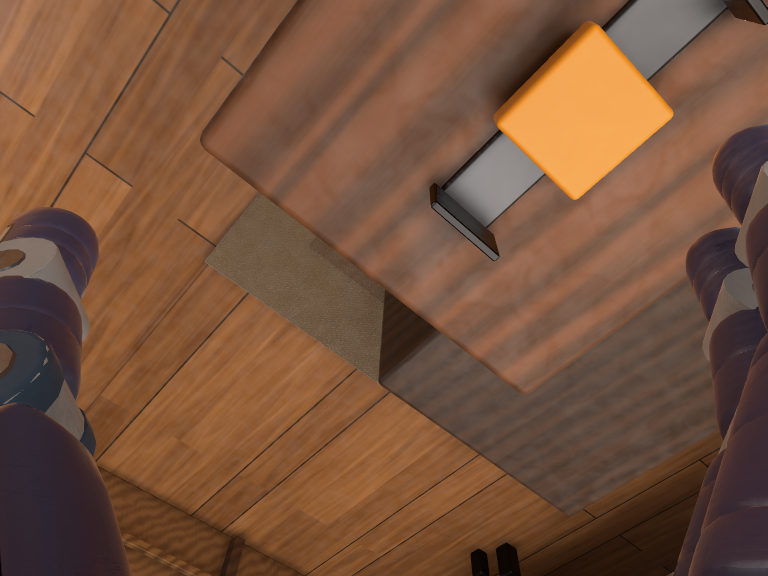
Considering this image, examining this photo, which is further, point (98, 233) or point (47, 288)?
point (98, 233)

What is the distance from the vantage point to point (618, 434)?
119.8 cm

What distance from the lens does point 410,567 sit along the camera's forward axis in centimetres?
221.2

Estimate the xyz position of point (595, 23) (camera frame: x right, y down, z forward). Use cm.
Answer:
(15.5, -19.3, 42.4)

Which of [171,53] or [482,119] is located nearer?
[482,119]

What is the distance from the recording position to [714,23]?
456 millimetres

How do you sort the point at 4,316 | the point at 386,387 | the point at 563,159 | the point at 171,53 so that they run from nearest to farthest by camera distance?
the point at 4,316, the point at 563,159, the point at 386,387, the point at 171,53

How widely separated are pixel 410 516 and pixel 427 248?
5.617 feet

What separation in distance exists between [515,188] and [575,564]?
2070 millimetres

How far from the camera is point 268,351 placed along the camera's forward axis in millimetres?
1693

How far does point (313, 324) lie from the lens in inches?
63.45

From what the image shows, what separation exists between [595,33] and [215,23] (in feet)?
3.39

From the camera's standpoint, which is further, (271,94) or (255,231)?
(255,231)

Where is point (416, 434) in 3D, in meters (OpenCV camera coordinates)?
(0.103, 0.466, 1.844)

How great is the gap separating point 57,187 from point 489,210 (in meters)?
1.30

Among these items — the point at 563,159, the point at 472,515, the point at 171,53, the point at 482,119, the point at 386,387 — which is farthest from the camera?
the point at 472,515

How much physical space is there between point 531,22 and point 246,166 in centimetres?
27.3

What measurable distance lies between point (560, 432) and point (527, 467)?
0.395 ft

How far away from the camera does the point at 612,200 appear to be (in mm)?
536

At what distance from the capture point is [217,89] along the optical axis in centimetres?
130.7

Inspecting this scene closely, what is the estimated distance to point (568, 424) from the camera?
1.19 meters

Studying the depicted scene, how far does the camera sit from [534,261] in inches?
22.54

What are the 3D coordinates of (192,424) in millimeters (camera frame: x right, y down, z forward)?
(-615, 438, 1861)
